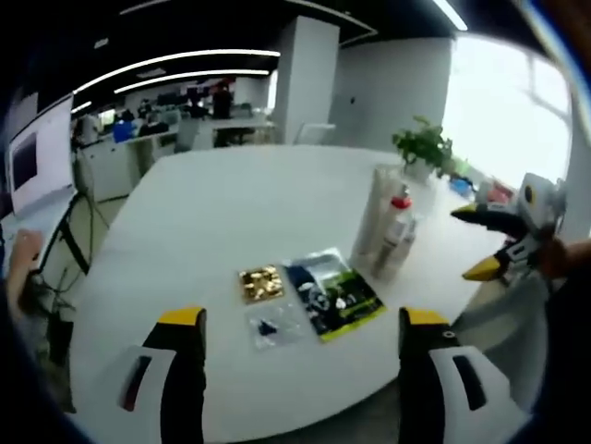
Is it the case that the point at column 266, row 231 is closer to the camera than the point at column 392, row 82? Yes.
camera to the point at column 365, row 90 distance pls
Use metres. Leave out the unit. 2.68
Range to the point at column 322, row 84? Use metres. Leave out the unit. 2.50
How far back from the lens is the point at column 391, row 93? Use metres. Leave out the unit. 2.28
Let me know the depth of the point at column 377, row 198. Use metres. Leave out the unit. 0.28
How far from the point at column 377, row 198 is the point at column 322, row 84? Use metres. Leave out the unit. 3.05
